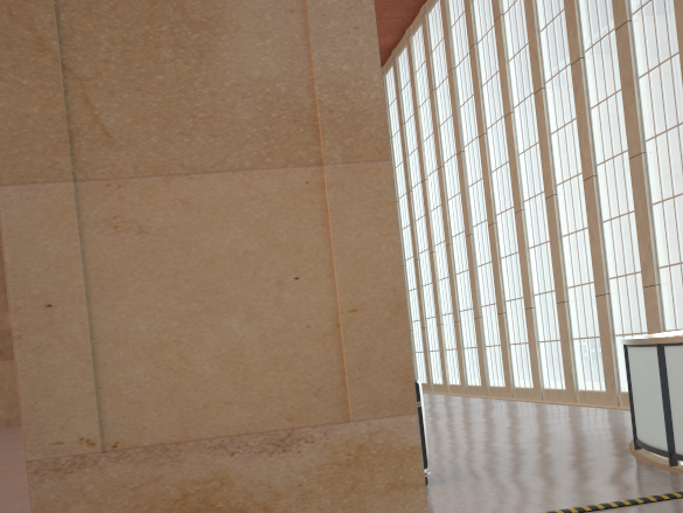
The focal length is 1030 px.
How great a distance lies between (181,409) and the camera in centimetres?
803

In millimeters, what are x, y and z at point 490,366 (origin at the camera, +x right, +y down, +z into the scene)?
(6189, 4537, 42310)

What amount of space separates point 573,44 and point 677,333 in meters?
14.4

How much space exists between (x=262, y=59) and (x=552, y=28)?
26.2 meters

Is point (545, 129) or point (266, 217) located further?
point (545, 129)

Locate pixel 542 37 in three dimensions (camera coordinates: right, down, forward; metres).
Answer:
(6.55, -7.08, 33.94)

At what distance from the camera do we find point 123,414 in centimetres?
797

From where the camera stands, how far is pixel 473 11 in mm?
40785

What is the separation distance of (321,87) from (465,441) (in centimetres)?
1332

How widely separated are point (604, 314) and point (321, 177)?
2331cm

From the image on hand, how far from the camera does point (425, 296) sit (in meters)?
52.5

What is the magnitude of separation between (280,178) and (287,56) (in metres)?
0.98

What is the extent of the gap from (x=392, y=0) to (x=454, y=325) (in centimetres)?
1468

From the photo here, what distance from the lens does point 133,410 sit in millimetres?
7977

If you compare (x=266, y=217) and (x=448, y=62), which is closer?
(x=266, y=217)

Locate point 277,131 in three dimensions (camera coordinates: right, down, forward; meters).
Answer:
(-0.50, -0.98, 8.39)

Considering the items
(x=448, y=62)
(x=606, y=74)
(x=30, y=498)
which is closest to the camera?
(x=30, y=498)

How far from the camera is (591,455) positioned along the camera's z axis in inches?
625

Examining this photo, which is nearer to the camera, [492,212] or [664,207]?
[664,207]

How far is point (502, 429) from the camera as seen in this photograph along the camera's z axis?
22.2 metres

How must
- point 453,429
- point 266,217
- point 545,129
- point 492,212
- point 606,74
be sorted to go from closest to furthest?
point 266,217
point 453,429
point 606,74
point 545,129
point 492,212

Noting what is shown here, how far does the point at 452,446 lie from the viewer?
19625 millimetres

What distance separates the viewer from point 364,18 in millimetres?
8574
